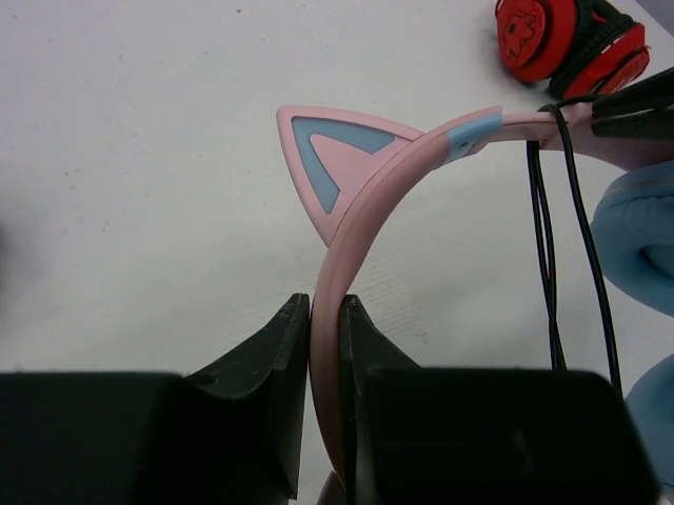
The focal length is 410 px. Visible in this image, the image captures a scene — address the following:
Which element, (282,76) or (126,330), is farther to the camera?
(282,76)

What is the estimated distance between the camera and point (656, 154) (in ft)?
0.508

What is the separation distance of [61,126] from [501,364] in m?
0.394

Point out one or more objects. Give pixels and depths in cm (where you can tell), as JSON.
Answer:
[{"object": "cat ear", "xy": [329, 160], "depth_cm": 14.5}, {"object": "pink band", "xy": [363, 205]}]

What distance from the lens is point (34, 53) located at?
35.4cm

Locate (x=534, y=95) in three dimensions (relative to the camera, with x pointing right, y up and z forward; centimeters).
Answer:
(21.1, 17.6, 44.2)

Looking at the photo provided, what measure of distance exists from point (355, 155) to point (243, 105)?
0.856 feet

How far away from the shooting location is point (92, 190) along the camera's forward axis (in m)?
0.310

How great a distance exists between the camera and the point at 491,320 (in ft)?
1.052

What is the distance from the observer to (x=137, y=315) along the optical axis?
0.277m

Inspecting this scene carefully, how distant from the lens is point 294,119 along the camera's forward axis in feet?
0.484

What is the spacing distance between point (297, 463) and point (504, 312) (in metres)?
0.255

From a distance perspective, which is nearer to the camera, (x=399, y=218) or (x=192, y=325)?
(x=192, y=325)

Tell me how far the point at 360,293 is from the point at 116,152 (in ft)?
0.739

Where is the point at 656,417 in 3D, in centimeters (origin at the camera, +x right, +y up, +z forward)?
(12.4, -6.2, 15.9)

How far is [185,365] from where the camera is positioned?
26.9cm

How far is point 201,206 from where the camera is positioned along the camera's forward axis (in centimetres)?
32.0

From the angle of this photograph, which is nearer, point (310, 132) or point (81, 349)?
point (310, 132)
